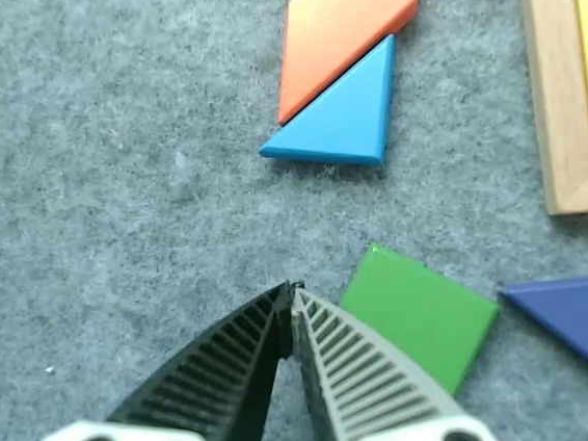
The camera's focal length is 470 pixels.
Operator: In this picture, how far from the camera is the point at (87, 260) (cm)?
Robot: 14.7
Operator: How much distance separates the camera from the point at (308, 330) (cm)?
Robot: 10.6
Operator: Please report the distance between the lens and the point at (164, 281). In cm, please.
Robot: 14.1
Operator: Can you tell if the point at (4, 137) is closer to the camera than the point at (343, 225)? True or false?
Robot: False.
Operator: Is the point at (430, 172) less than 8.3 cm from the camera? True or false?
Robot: False.
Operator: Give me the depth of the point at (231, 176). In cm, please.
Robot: 13.9
